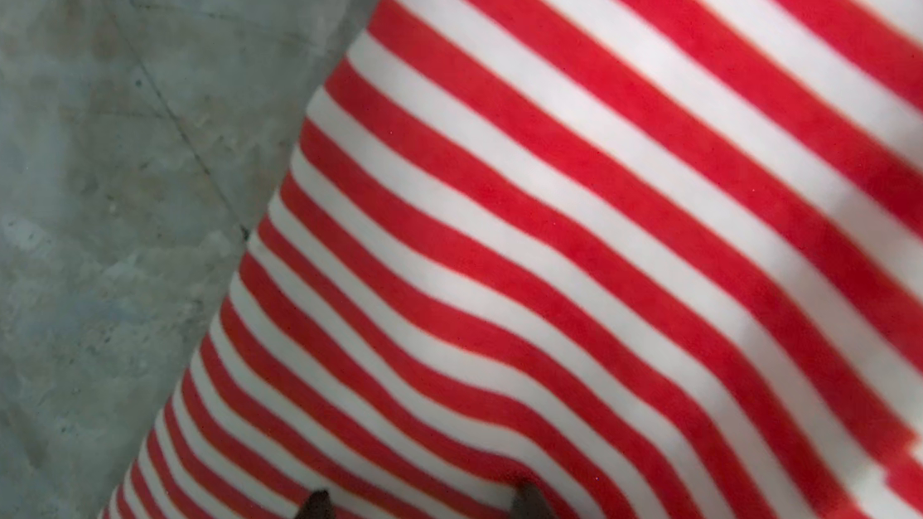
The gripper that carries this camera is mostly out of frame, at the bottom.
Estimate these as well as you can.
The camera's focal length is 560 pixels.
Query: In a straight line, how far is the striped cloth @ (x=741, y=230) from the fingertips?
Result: The gap is 2.6 in.
